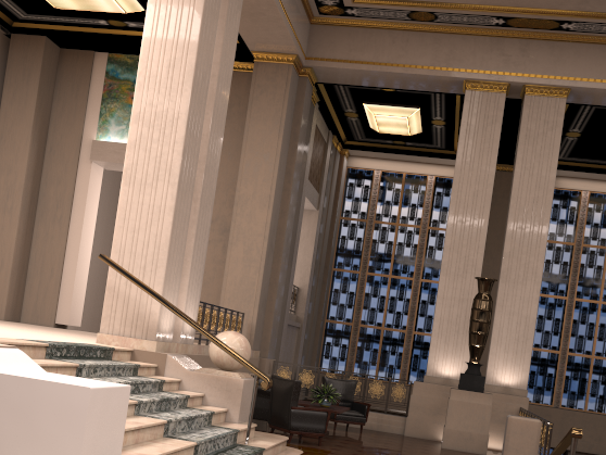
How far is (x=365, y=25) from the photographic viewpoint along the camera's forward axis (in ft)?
58.1

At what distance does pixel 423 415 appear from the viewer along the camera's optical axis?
1645 centimetres

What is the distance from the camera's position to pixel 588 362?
77.2 ft

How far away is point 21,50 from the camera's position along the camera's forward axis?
59.3ft

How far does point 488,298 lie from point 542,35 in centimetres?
487

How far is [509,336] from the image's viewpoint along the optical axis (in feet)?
54.9

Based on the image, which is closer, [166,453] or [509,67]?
[166,453]

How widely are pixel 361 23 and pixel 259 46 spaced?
6.56ft

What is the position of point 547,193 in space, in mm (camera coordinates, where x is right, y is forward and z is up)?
(4219, 16991, 558)

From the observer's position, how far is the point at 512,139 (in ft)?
69.8

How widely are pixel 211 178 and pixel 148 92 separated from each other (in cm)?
167

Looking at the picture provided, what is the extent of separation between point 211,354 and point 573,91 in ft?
30.5

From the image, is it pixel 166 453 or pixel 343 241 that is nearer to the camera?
pixel 166 453

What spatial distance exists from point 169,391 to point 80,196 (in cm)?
877

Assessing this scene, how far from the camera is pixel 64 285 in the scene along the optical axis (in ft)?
59.3

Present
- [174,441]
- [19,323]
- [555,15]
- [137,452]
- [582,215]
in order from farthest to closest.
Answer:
1. [582,215]
2. [19,323]
3. [555,15]
4. [174,441]
5. [137,452]

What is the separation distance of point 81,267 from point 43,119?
2.90 m

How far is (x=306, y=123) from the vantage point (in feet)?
60.4

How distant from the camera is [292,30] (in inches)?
642

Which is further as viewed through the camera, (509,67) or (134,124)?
(509,67)

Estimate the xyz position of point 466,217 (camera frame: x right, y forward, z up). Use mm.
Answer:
(2858, 17121, 154)

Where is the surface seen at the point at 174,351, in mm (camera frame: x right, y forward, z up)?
(-1597, 11731, -1534)

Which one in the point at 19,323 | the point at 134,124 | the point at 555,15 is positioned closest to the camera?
the point at 134,124
